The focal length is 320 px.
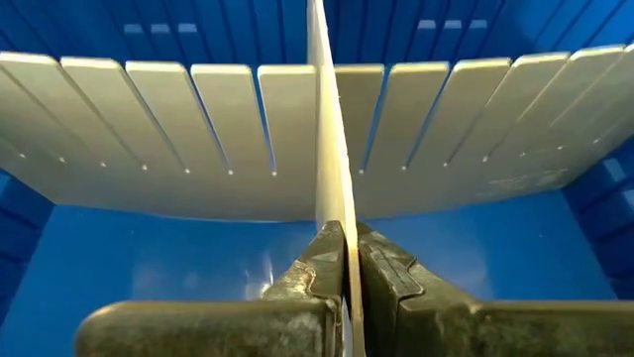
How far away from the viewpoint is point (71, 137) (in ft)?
0.62

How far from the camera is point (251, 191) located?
0.769ft

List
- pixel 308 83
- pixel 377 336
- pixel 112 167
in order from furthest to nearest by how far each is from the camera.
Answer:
pixel 112 167
pixel 308 83
pixel 377 336

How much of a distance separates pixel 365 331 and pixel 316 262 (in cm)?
2.6

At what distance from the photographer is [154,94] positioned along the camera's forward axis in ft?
0.51

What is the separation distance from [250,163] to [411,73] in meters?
0.11

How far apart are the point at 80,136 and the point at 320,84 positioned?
14.9 centimetres

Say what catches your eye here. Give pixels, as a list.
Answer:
- thin grey divider sheet (332, 170)

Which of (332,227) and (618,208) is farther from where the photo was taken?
(618,208)

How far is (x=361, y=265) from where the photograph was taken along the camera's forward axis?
0.09 m

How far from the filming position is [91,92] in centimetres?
15.6

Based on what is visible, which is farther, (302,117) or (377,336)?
(302,117)

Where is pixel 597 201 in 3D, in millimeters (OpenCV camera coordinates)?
(229, 17, 261)

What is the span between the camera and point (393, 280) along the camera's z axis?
66mm

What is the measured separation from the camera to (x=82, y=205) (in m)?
0.27

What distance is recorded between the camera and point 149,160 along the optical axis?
204 millimetres

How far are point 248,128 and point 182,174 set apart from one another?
70 mm

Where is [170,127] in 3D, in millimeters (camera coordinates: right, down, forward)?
(-82, -30, 177)
